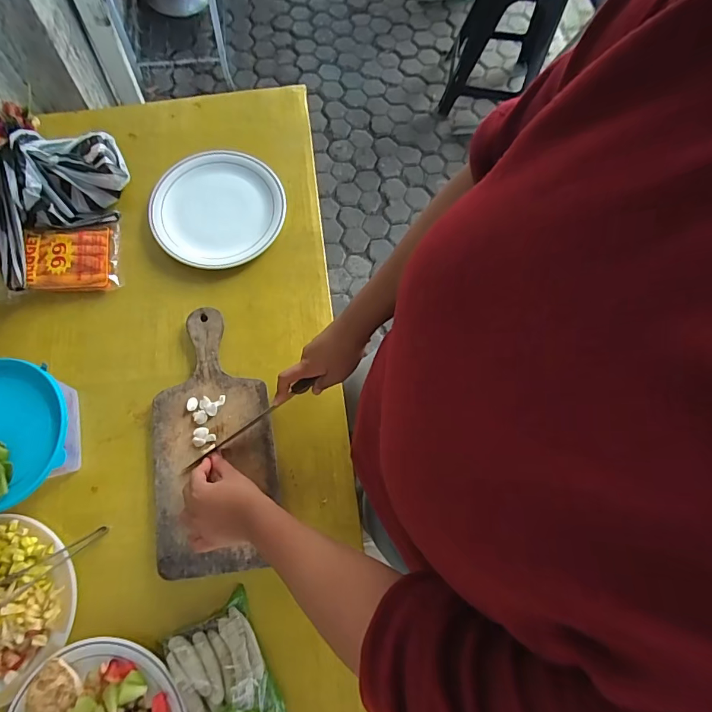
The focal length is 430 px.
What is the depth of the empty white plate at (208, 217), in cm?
71.0
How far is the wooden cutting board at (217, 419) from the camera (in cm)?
61.0
